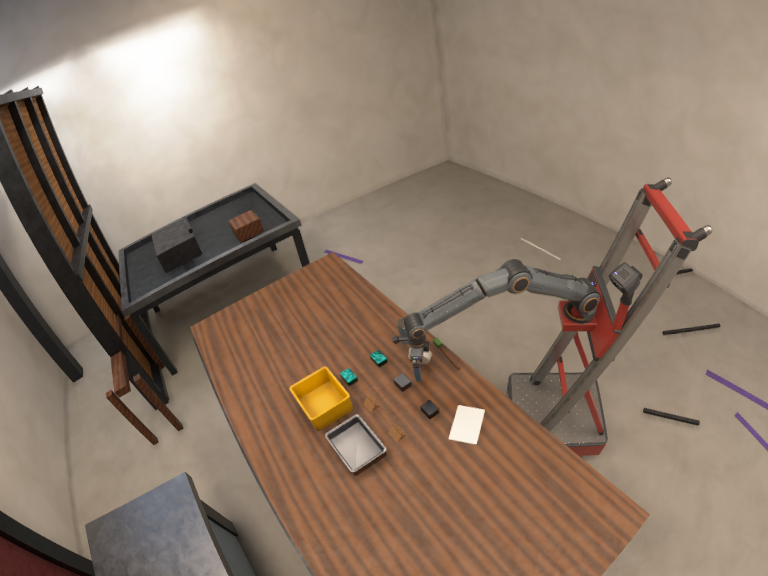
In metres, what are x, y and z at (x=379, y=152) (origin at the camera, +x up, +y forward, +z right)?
(1.708, 4.824, -0.057)

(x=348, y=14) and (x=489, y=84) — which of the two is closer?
(x=348, y=14)

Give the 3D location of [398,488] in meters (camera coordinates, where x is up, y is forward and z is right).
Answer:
(-0.719, 1.304, 0.052)

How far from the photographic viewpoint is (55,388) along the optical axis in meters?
2.801

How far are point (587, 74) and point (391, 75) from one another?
2.304 m

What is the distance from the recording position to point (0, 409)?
1789 mm

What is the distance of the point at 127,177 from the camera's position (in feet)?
10.503

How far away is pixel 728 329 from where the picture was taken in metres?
2.502

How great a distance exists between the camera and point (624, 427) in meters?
2.146

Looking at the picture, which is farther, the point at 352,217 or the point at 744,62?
the point at 352,217

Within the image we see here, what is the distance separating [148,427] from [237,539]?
49.73 inches

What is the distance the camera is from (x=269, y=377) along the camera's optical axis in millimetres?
1782

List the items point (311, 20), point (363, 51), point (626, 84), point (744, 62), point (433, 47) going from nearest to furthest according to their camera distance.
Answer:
1. point (744, 62)
2. point (626, 84)
3. point (311, 20)
4. point (363, 51)
5. point (433, 47)

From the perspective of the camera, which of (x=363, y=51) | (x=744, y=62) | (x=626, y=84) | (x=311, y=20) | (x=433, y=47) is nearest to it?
(x=744, y=62)

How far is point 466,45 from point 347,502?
479.7 cm

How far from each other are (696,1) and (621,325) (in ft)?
9.324

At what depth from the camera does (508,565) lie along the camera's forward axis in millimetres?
1023

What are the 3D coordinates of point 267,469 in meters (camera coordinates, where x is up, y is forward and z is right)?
(-0.716, 1.414, -0.460)

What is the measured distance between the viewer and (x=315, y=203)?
465.5cm

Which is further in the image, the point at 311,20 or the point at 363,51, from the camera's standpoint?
the point at 363,51

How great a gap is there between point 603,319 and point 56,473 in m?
3.767

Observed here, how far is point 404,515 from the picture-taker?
1221 millimetres

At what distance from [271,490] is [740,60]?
4.064 metres
